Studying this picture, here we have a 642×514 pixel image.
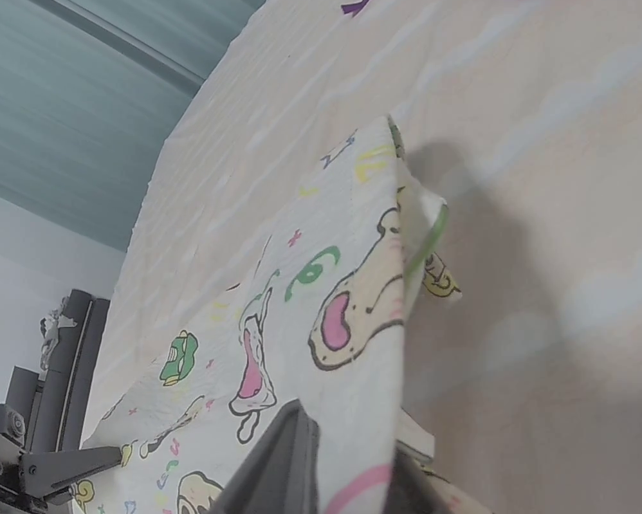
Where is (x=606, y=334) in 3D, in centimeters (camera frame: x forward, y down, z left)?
(8.3, 2.6, -8.8)

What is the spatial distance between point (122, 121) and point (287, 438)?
196.1 cm

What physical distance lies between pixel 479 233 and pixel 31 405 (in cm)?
252.7

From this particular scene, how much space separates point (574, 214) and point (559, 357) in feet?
0.17

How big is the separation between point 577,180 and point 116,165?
218.3 cm

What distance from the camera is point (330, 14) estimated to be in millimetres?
366

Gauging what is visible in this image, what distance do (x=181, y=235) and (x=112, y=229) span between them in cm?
218.6

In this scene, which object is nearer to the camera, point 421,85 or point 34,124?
point 421,85

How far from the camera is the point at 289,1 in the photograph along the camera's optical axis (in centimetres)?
62.2

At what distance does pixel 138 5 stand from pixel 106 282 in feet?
6.25

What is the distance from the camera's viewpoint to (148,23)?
1.16 meters

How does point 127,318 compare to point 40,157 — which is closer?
point 127,318

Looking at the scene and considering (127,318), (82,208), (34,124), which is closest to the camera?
(127,318)

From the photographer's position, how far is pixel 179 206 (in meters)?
0.58

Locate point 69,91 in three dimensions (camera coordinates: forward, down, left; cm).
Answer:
(133.9, -83.2, 130.8)

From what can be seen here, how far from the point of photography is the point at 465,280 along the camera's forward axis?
0.426 feet

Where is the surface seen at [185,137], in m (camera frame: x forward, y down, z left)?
(0.904, -0.349, 0.402)

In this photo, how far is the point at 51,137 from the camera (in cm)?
153.1

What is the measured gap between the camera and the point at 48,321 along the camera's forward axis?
1970mm

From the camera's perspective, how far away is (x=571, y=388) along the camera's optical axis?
8.6 cm

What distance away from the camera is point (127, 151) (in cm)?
169.4

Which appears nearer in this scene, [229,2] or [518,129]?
[518,129]

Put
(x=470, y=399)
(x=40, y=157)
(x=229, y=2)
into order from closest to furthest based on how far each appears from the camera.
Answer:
(x=470, y=399)
(x=229, y=2)
(x=40, y=157)
